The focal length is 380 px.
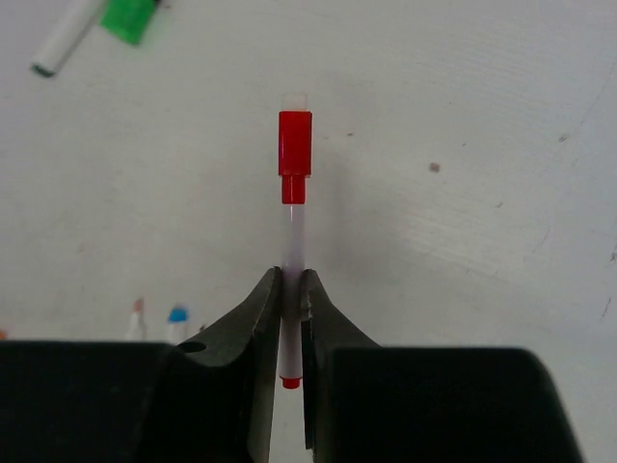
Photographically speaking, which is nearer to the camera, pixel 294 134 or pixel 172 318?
pixel 294 134

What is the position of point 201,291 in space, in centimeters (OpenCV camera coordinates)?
(-7.4, 3.8, 26.2)

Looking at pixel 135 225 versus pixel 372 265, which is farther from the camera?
pixel 135 225

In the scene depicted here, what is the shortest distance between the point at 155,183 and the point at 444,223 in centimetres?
19.6

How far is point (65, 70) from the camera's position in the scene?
0.274 m

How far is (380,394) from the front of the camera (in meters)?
0.032

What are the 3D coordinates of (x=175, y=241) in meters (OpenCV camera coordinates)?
(-0.093, 0.003, 0.264)

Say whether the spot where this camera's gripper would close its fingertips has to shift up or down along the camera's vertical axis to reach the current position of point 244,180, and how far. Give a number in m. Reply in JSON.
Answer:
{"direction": "up", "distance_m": 0.054}

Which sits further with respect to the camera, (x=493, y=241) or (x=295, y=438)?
(x=295, y=438)

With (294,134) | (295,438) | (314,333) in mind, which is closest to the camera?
(314,333)

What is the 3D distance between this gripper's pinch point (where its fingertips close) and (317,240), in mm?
99

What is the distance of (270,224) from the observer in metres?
0.251

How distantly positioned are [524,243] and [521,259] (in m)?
0.010

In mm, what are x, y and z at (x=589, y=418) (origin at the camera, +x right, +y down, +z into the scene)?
(167, 108, 222)

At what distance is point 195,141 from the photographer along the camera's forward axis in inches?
10.16

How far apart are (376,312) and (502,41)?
7.07 inches

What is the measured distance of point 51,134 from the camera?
0.912 ft

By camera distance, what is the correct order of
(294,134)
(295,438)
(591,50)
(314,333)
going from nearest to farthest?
(314,333) → (294,134) → (591,50) → (295,438)

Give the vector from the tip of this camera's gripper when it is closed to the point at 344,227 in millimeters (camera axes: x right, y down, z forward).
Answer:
(29, -23, 93)

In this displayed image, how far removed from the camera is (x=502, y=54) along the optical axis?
0.726ft

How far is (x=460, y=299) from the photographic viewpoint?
23.2 cm

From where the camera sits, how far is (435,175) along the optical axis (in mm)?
232

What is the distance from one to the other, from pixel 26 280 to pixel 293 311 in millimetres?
256

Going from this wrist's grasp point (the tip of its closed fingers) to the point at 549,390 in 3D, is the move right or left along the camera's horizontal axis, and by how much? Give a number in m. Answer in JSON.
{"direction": "right", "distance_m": 0.027}

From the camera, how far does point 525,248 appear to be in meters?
0.224

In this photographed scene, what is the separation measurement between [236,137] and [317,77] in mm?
66

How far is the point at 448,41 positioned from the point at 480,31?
0.062ft
